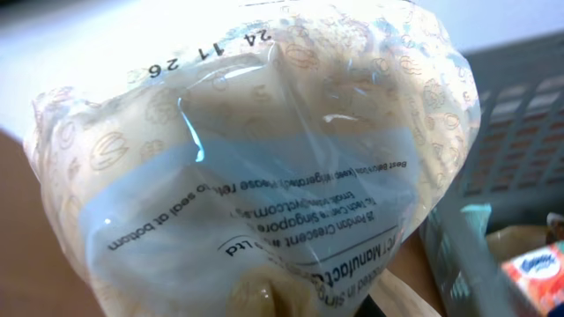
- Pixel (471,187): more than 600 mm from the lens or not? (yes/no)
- no
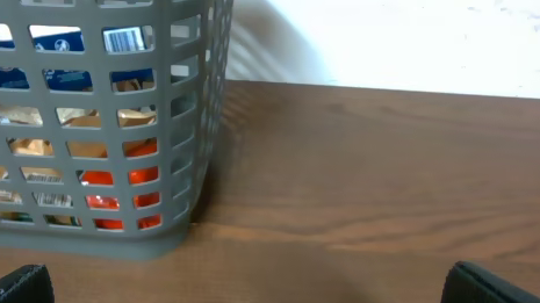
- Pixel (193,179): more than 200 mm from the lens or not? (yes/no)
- yes
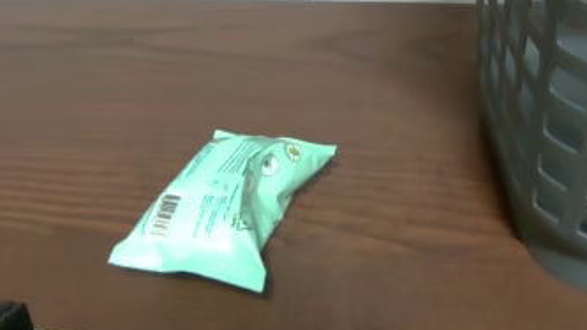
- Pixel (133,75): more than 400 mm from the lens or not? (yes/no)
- yes
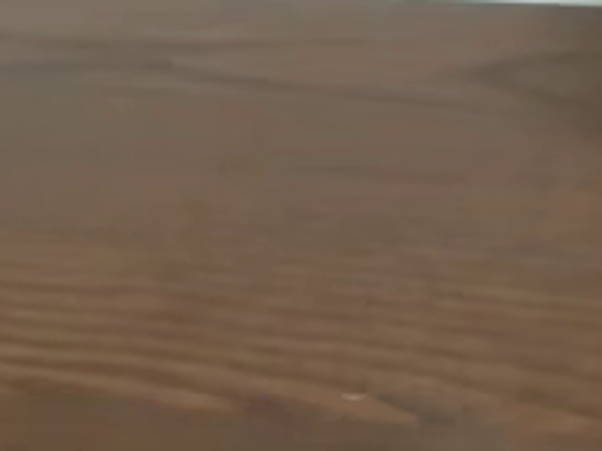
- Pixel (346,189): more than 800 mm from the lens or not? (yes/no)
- no
